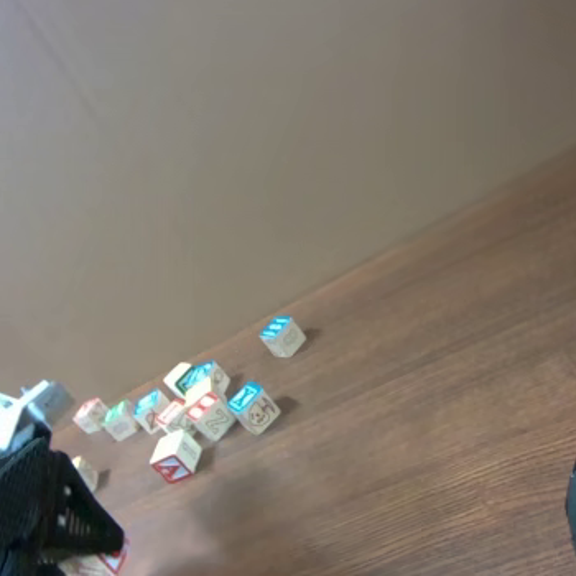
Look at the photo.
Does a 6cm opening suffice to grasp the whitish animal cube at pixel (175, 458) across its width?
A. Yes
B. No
A
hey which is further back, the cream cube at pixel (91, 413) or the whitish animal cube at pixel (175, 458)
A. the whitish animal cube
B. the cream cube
B
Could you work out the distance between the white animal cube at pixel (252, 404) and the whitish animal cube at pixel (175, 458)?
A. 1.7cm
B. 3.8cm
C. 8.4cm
C
